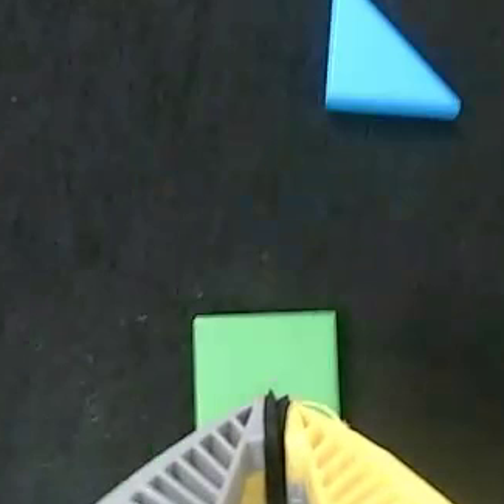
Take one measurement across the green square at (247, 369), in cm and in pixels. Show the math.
Actual span ≈ 3.5 cm
Edge pixels: (192, 371), (336, 366)
Span in the image = √((336 - 192)² + (371 - 366)²) = 144 px
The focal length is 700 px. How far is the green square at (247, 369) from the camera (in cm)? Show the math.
Distance = focal length × actual span / span in the image = 700 × 3.5 / 144 = 17.0 cm
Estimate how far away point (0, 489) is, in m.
0.181
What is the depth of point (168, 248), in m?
0.183
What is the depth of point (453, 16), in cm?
18.5
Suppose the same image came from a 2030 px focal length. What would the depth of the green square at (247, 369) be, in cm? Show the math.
Distance = focal length × actual span / span in the image = 2030 × 3.5 / 144 = 49.3 cm
